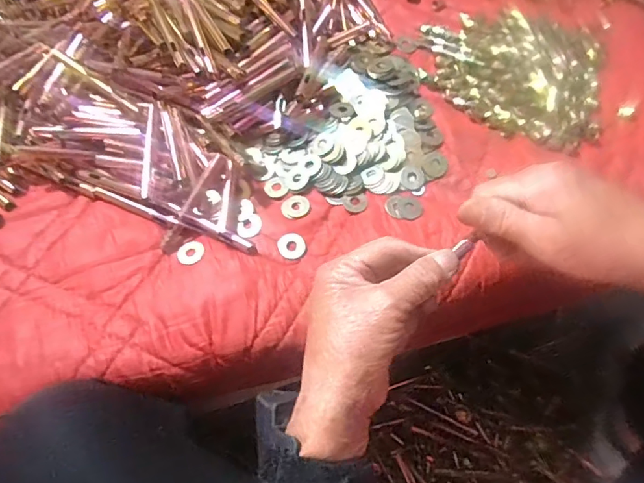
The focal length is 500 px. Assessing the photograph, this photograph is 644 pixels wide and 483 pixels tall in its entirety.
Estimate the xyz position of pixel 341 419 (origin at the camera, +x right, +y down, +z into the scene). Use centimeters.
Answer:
(1.0, 9.5, 27.0)

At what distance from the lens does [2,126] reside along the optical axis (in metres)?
0.433

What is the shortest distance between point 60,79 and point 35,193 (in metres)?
0.103

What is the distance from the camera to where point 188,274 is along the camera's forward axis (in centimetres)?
39.7

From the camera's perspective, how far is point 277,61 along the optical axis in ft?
1.492

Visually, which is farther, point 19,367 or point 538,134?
point 538,134

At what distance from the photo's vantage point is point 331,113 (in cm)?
45.1

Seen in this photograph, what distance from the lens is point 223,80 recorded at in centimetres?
43.9

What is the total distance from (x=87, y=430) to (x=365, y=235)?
240mm

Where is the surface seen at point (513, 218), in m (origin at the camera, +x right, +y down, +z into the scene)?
(0.112, -0.013, 0.295)

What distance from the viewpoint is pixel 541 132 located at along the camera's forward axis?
0.445 metres

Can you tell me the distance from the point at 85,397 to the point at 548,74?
0.456 meters

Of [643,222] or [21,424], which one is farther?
[21,424]

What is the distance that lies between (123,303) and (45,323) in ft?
0.190

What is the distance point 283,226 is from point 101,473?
0.216 metres

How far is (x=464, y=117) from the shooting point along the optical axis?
0.463 metres

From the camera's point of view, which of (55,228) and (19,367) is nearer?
(19,367)

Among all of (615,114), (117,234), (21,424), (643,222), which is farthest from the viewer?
(615,114)

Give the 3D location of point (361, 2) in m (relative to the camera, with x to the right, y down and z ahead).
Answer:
(0.040, -0.244, 0.517)

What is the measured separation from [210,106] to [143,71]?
0.070 m

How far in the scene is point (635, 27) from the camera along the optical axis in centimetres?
50.3

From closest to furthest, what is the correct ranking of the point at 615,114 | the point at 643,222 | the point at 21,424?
1. the point at 643,222
2. the point at 21,424
3. the point at 615,114

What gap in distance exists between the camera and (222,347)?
14.90 inches
